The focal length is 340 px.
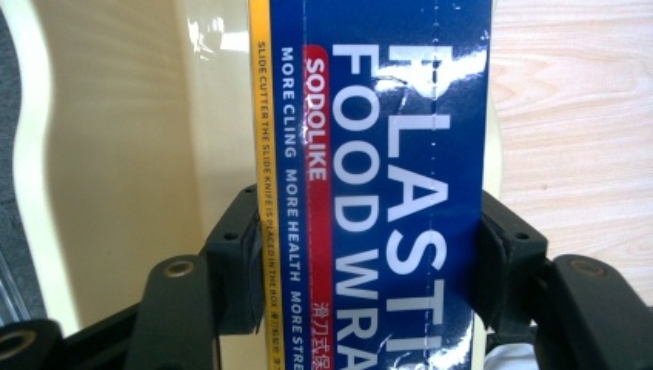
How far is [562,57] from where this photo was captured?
0.915 ft

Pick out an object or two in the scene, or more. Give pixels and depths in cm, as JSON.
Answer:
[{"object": "box", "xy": [378, 185], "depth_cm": 7.8}, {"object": "bin wall", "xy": [116, 154], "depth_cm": 15.1}]

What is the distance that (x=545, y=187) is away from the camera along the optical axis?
30.8 centimetres

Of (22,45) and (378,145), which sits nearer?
(378,145)

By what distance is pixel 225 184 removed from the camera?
0.27 metres

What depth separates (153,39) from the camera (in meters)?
0.20

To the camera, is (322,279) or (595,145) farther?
(595,145)

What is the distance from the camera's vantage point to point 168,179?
0.691ft

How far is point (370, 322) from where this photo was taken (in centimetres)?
8.4

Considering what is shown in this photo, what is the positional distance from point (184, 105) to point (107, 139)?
0.10m

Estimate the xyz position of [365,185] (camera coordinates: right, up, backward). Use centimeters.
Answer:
(0.9, 0.0, -7.8)

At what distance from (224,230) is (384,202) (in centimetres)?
3.8

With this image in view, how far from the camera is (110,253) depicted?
138 mm

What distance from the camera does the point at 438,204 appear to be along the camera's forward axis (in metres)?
0.08

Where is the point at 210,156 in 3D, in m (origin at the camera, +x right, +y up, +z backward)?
(-0.091, 0.022, -0.260)

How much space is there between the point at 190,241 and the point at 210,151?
0.227ft

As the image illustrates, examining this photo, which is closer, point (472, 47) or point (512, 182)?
point (472, 47)

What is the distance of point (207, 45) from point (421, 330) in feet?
0.77
